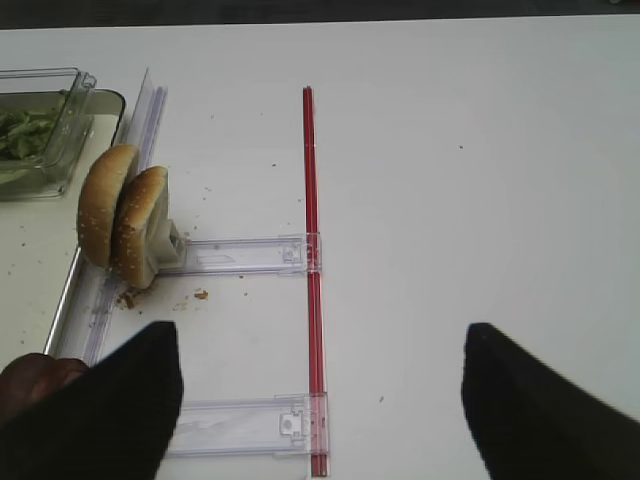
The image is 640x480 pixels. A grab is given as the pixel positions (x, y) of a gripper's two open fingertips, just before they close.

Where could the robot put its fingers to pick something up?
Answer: [[74, 188], [183, 220]]

